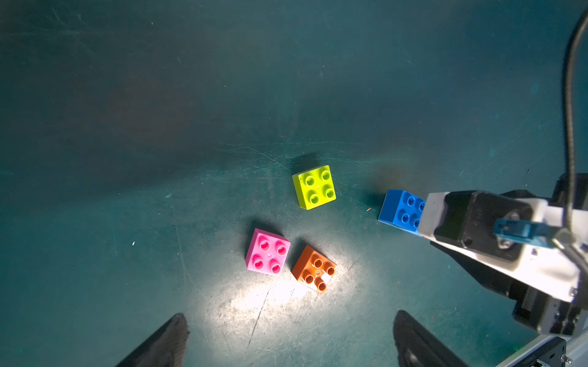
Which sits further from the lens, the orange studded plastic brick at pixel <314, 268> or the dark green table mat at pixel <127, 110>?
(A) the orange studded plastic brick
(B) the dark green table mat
A
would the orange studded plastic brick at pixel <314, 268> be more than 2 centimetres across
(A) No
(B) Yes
B
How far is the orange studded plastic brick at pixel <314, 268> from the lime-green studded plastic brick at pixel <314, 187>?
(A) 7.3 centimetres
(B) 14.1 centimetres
A
